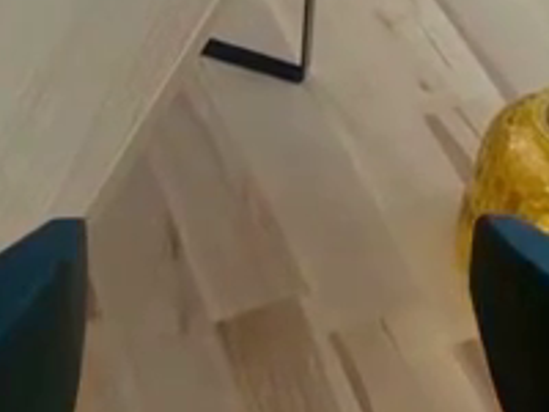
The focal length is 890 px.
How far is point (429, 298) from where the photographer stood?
400 mm

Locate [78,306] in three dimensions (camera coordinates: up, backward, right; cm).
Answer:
(-1.1, -9.7, -2.2)

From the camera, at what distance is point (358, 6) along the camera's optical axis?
19.26 inches

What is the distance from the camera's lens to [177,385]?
1.231 ft

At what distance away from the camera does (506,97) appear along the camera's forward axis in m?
0.459

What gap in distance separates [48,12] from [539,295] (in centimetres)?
23.1

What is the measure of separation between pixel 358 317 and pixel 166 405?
0.089 m

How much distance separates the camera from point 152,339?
0.385m

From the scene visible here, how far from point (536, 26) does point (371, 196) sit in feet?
0.475

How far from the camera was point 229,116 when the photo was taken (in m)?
0.448

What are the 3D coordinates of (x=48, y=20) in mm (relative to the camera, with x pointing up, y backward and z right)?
(61, -285, -75)

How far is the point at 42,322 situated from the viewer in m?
0.083

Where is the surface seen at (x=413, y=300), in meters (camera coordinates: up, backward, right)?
(-0.040, -0.399, 0.059)

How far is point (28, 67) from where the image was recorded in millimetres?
274

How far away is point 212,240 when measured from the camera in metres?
0.411
